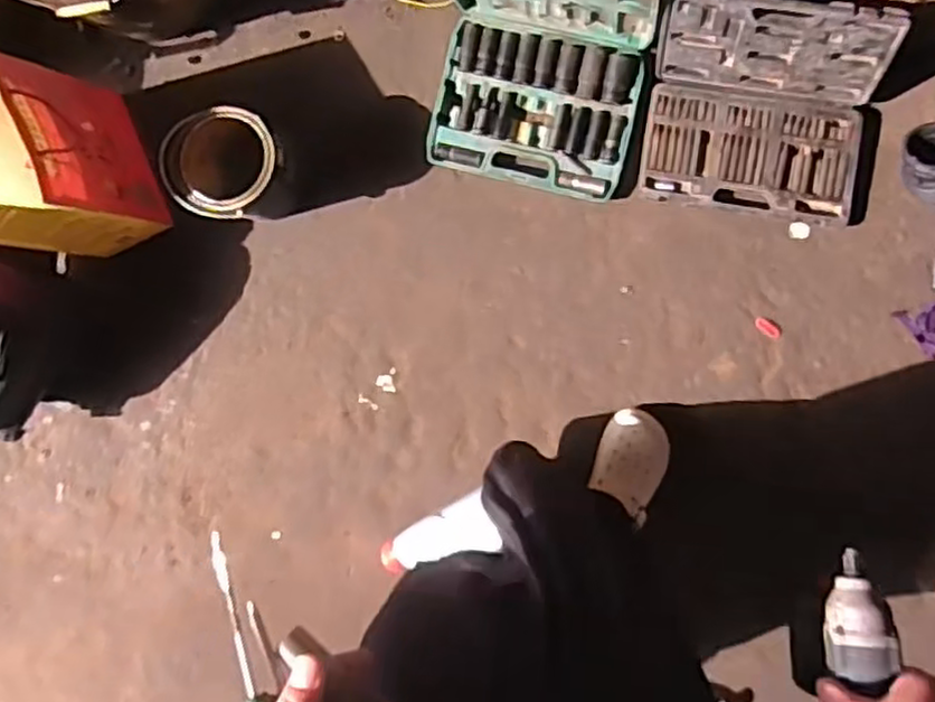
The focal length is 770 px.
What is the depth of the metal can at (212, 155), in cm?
122.1
